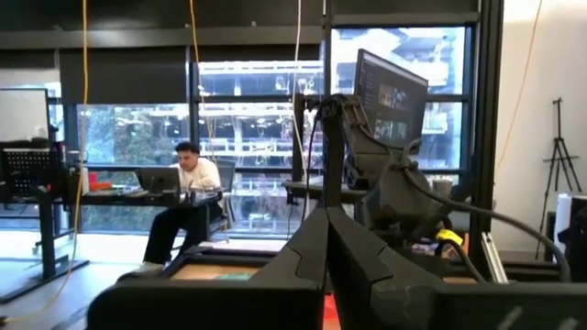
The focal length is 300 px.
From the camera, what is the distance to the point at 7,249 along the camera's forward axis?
9.796 ft

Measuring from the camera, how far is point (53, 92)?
3200mm

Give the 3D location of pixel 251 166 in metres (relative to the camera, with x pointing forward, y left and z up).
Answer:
(3.398, 0.508, 0.018)

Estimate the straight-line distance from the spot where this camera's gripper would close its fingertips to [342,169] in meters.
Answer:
0.59

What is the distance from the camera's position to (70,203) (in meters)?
2.01

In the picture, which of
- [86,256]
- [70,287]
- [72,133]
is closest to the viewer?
[70,287]

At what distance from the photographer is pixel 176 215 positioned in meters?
2.29

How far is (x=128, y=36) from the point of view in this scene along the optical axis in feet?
10.28

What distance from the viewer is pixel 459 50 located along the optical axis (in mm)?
3232

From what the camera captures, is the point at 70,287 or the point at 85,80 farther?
the point at 85,80

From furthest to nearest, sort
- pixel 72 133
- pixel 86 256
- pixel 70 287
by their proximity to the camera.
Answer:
pixel 72 133, pixel 86 256, pixel 70 287

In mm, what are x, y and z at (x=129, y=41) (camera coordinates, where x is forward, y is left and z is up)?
(3137, 1776, 1348)

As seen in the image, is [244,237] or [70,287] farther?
[244,237]

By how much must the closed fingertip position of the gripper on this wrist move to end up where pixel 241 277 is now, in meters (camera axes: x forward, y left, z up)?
(0.581, 0.137, -0.236)

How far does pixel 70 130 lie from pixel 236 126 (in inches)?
72.15

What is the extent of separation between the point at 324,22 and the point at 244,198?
210.9 centimetres

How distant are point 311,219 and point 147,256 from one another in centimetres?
267.8

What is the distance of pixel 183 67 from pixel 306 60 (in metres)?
1.34

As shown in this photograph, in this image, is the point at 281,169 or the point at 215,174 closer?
the point at 215,174

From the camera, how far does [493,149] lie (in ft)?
2.25

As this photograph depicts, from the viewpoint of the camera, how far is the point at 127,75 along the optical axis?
127.76 inches

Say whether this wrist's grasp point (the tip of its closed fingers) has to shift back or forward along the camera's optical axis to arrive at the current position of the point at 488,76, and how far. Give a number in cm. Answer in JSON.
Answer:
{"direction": "forward", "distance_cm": 56.3}

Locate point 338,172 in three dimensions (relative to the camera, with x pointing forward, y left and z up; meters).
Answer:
(0.692, -0.099, -0.011)

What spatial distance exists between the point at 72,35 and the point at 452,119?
167.27 inches

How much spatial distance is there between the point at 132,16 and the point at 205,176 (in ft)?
6.55

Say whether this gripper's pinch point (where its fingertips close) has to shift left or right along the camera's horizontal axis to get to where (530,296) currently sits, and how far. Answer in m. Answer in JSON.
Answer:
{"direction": "right", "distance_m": 0.017}

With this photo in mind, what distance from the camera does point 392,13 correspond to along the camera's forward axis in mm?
3081
